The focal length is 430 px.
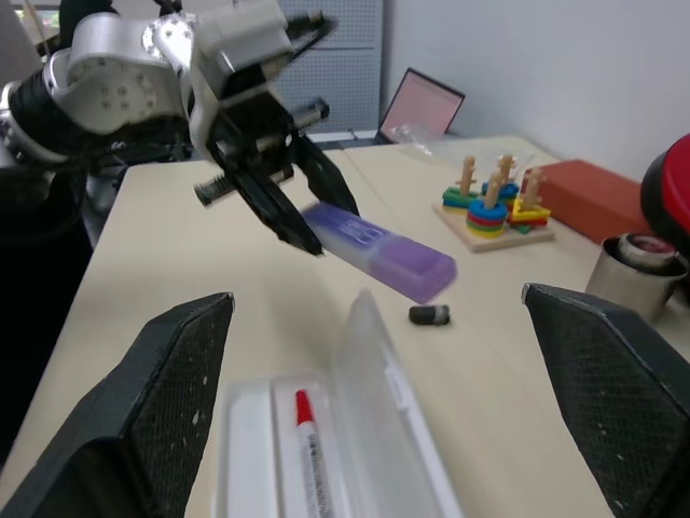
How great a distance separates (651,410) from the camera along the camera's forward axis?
0.201 feet

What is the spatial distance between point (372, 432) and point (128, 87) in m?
0.284

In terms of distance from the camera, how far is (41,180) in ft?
1.194

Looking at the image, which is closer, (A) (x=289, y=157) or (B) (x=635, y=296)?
(A) (x=289, y=157)

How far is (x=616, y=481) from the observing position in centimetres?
6.9

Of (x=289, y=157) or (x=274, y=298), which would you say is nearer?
(x=289, y=157)

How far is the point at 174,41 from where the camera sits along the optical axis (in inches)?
10.81

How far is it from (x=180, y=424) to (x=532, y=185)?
1.809 ft

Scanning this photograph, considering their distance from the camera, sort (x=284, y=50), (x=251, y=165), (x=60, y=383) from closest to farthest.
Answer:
(x=284, y=50)
(x=251, y=165)
(x=60, y=383)

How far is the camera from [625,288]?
0.396 meters

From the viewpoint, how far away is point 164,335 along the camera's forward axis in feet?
0.238

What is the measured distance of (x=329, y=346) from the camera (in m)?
0.388

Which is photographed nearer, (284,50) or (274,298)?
(284,50)

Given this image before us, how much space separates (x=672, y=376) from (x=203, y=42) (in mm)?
215

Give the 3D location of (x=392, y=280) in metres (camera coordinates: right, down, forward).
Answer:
(0.028, 0.010, 0.223)

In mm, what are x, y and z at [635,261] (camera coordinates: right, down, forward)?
(282, 1, 399)

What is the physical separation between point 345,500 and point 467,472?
3.46 inches

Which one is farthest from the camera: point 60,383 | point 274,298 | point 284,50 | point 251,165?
point 274,298

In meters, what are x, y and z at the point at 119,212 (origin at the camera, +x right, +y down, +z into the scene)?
(-0.318, -0.069, 0.601)

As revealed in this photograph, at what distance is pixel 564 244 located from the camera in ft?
1.799

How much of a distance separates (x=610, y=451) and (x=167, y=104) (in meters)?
0.322

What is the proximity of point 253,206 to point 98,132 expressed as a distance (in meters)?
0.147

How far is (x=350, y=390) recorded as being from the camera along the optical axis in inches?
12.30
